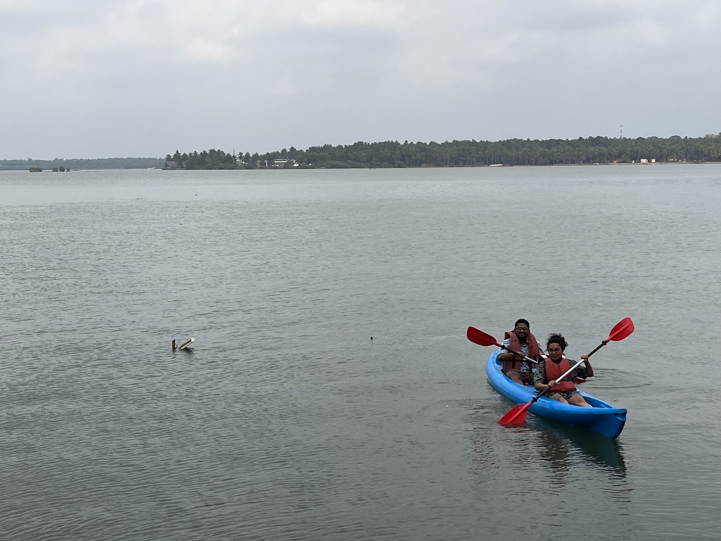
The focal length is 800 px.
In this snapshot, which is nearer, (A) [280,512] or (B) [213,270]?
(A) [280,512]

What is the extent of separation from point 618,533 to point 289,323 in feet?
37.9

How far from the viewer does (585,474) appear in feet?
36.0

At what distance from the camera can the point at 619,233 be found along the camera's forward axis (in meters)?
40.5

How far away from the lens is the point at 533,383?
1370 centimetres

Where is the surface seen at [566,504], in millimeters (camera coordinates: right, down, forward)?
(2596, 2944, 10070)

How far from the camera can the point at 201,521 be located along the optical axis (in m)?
9.62

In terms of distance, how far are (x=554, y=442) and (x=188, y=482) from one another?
539 cm

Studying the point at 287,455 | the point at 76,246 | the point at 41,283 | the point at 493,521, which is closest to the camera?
the point at 493,521

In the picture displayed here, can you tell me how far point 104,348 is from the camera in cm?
1761

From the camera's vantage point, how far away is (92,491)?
34.4ft

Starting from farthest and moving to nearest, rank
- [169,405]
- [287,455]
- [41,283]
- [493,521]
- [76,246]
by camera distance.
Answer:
[76,246] > [41,283] > [169,405] > [287,455] > [493,521]

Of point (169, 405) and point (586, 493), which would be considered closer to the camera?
point (586, 493)

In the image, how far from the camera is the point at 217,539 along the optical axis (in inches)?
361

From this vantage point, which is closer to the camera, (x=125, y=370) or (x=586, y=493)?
(x=586, y=493)

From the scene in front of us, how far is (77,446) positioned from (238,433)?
240 centimetres

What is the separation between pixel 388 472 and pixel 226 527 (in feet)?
8.41

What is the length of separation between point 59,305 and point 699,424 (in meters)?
17.0

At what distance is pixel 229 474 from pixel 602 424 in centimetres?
552

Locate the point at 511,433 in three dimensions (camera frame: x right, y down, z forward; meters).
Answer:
(2.34, 2.52, 12.39)

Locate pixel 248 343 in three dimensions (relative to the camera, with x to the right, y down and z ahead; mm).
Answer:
(-2503, 1630, 17859)

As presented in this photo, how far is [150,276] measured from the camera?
92.0 feet

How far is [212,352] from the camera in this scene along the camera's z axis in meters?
17.1
